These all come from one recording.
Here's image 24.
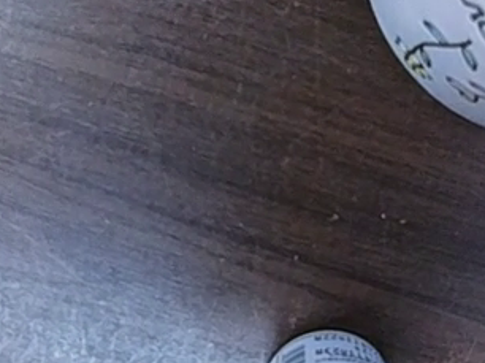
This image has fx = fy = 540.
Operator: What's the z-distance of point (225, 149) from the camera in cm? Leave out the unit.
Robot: 13.2
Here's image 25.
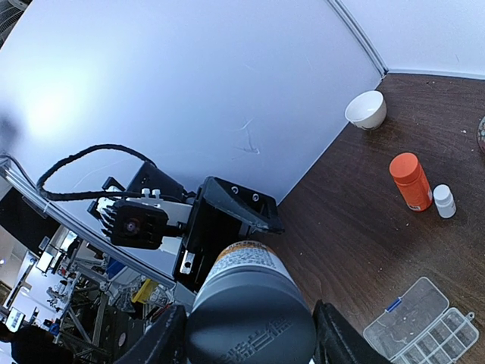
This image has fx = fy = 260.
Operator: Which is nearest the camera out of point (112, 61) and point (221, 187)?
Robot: point (221, 187)
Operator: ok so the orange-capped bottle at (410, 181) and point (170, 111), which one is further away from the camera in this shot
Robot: point (170, 111)
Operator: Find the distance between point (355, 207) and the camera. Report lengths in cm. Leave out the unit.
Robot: 52.1
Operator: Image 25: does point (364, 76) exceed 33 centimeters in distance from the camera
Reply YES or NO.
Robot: YES.
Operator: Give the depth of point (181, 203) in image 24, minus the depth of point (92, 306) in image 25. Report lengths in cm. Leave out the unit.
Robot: -322.5
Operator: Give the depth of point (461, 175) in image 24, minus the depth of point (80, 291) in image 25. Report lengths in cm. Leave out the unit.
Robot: -328.1
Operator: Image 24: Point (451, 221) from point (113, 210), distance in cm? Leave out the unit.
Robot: 8.7
